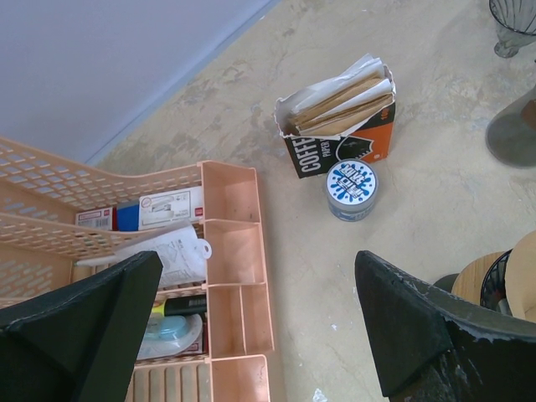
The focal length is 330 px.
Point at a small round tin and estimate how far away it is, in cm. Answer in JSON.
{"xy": [353, 180], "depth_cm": 40.4}
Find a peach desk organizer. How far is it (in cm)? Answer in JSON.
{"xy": [47, 188], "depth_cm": 44.8}
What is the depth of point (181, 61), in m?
0.597
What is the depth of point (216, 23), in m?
0.593
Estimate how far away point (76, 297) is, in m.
0.088
